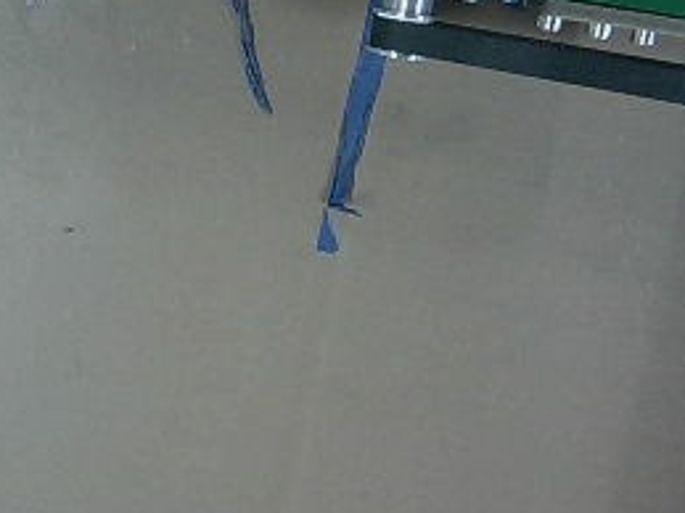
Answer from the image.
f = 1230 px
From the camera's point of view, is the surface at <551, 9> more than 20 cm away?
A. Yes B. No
A.

